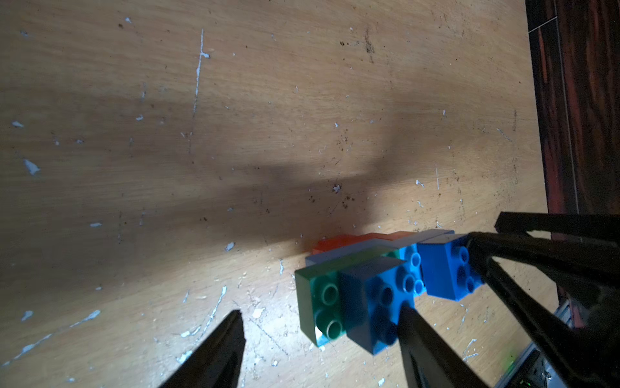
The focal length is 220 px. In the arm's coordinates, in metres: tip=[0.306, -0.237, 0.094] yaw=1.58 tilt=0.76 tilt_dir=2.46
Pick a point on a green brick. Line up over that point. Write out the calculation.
Green brick: pixel (321, 325)
Where the gripper would land: (316, 319)
Offset right in the picture: about 0.002 m
Offset up in the picture: about -0.002 m
Picture right, in the arm's axes = (cos(yaw), sin(yaw)) = (cos(1.58), sin(1.58)) = (-0.009, 1.000)
Picture up, in the arm's axes = (-sin(yaw), cos(yaw)) = (-1.000, -0.009)
Move = offset right * picture right + offset up * picture up = 0.002 * (-0.009, 1.000) + (-0.002) * (-1.000, -0.009) = (0.002, 0.002) m
Goal = tip + move = (0.306, -0.237) + (0.002, 0.002) = (0.308, -0.235) m
Distance to move = sqrt(0.002^2 + 0.002^2) = 0.003 m
Lined up already (within 0.02 m)? 0.003 < 0.02, so yes
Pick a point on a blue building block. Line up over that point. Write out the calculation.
Blue building block: pixel (450, 278)
Where the gripper would land: (316, 319)
Offset right in the picture: about 0.083 m
Offset up in the picture: about 0.008 m
Picture right, in the arm's axes = (cos(yaw), sin(yaw)) = (cos(1.58), sin(1.58)) = (-0.009, 1.000)
Picture up, in the arm's axes = (-sin(yaw), cos(yaw)) = (-1.000, -0.009)
Move = offset right * picture right + offset up * picture up = 0.083 * (-0.009, 1.000) + 0.008 * (-1.000, -0.009) = (-0.009, 0.083) m
Goal = tip + move = (0.306, -0.237) + (-0.009, 0.083) = (0.297, -0.154) m
Distance to move = sqrt((-0.009)^2 + 0.083^2) = 0.083 m
Lined up already (within 0.02 m)? 0.083 >= 0.02, so no
